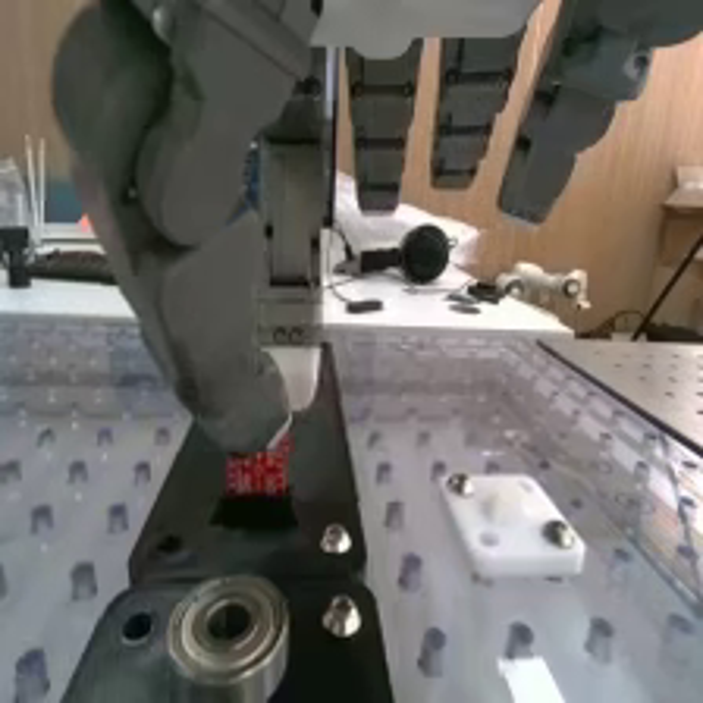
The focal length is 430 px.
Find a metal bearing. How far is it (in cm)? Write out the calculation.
Pixel: (227, 632)
Edge pixels: (167, 640), (287, 640)
Size in pixels = 287 - 167 = 120 px
Physical size: about 2.3 cm
Distance from the camera = focal length * physical size / size in pixels = 430 * 2.3 / 120 = 8.2 cm
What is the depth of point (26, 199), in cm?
103.8
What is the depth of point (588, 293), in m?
2.840
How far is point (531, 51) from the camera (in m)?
2.419
